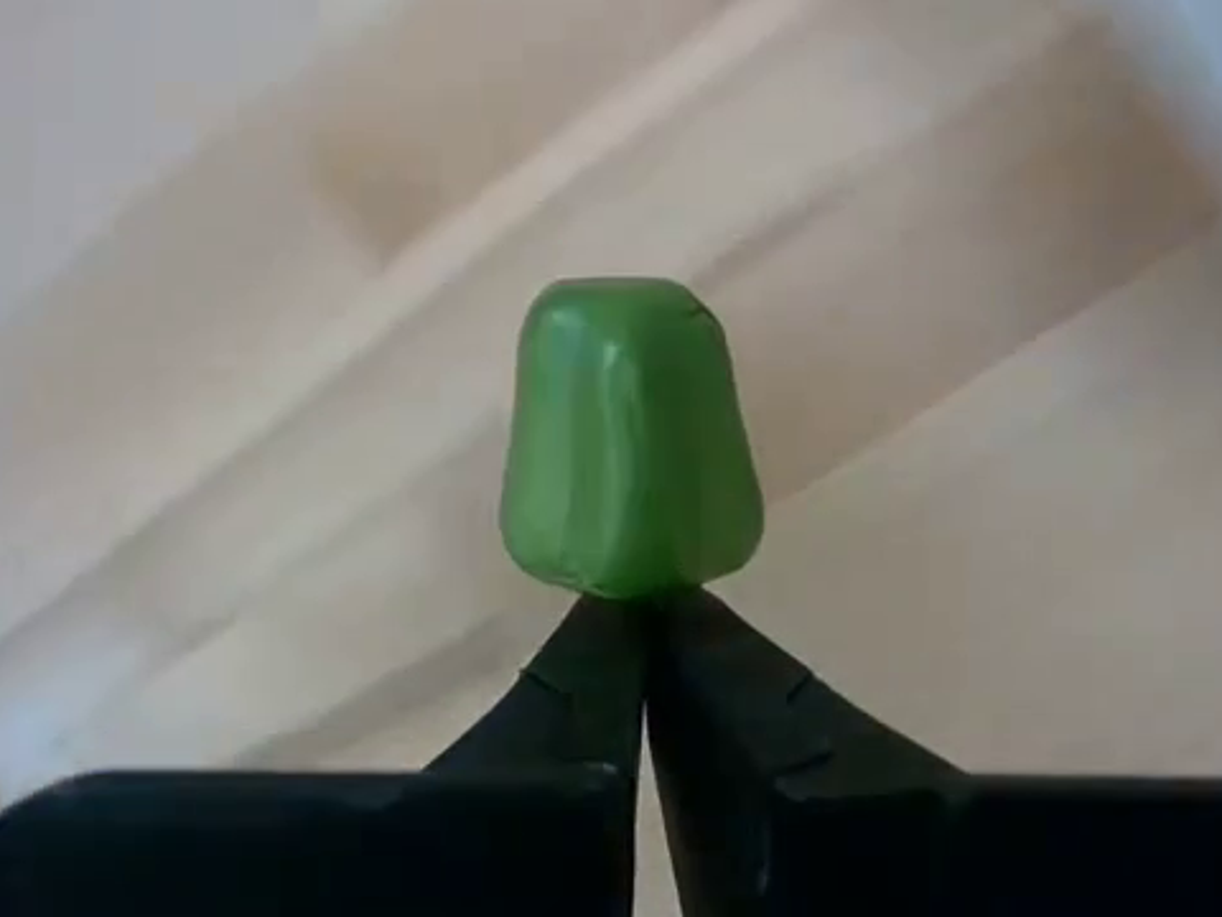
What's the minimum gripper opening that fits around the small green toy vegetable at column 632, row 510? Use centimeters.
3
